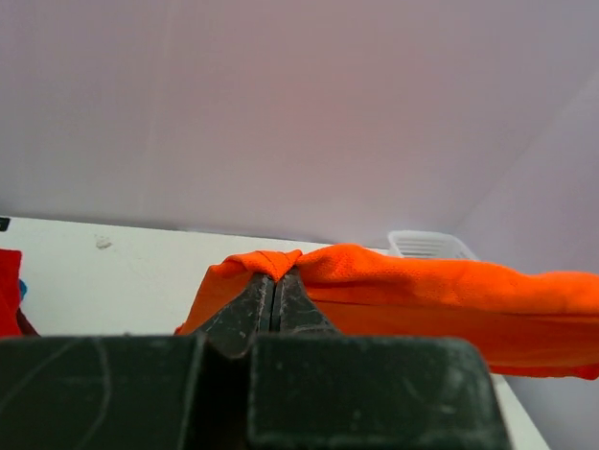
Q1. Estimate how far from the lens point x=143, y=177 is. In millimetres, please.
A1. 685 millimetres.

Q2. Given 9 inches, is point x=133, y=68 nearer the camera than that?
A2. No.

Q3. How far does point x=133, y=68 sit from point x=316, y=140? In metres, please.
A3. 0.339 metres.

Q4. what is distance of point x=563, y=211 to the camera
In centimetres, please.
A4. 82.2 centimetres.

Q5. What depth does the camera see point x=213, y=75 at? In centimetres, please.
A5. 59.0 centimetres.

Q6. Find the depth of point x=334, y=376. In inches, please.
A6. 1.3 inches.

